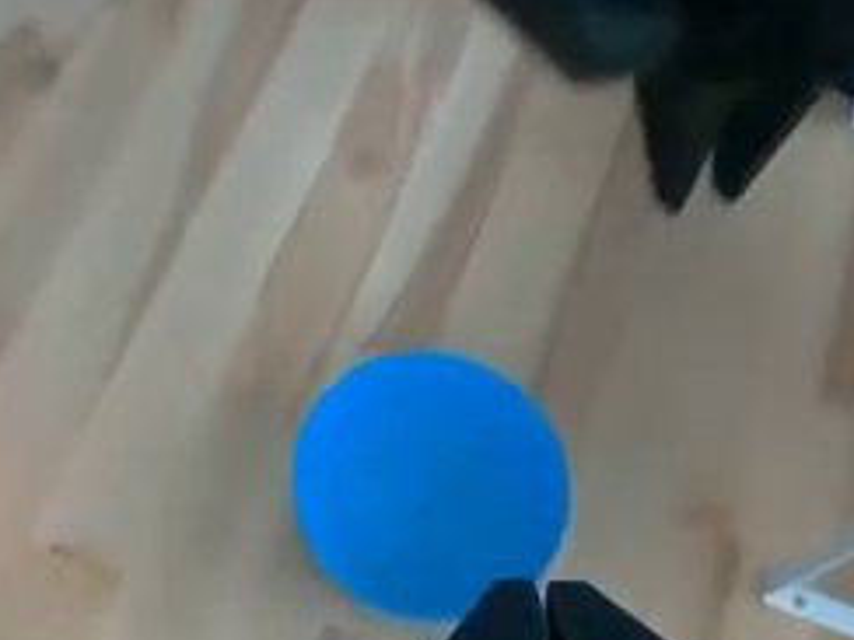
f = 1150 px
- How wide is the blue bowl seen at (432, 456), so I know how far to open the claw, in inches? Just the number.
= 4.6
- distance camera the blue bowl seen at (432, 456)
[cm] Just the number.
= 49.0
